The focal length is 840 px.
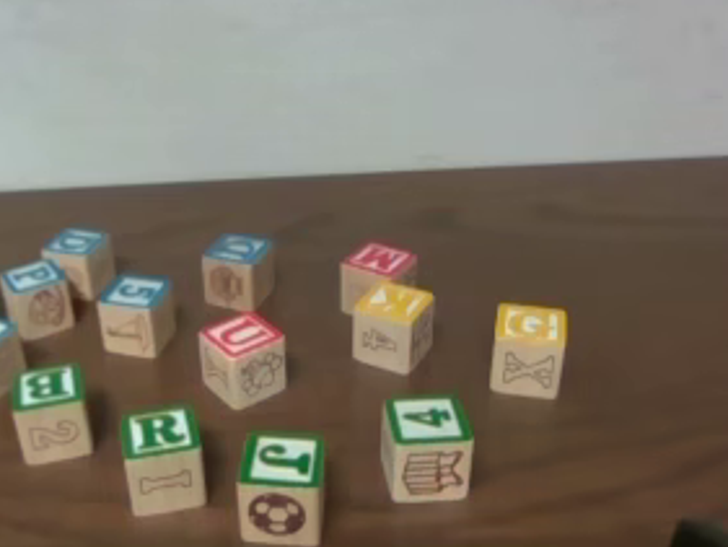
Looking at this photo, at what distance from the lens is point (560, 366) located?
0.391 metres

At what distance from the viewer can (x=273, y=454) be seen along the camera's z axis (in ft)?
1.036

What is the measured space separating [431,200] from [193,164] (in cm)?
17.4

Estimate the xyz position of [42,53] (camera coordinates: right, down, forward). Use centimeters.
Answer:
(-22.2, -15.4, 55.9)

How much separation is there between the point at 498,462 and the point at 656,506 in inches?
2.38

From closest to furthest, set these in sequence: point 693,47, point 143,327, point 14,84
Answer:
point 143,327
point 14,84
point 693,47

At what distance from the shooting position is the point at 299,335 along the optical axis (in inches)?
17.40

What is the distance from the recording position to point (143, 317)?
40.8 centimetres

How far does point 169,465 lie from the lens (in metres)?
0.319

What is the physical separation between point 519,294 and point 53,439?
0.265 m

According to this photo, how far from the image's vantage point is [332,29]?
57.8 cm

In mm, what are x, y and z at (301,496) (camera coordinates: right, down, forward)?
(-23, 81, 305)

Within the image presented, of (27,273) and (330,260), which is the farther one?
(330,260)

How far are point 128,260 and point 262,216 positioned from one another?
3.93 inches

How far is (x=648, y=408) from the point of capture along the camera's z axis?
400mm

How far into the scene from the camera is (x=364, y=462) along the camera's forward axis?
36.0 cm

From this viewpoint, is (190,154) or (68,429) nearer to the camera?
(68,429)

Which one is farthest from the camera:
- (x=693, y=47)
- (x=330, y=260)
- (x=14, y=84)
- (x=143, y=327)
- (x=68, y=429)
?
(x=693, y=47)

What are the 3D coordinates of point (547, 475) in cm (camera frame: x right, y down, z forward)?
(7.3, 8.3, 35.7)

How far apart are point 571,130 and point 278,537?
418 mm

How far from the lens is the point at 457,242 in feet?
1.763

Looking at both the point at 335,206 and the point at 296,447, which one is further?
the point at 335,206

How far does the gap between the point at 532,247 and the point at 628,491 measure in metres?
0.206
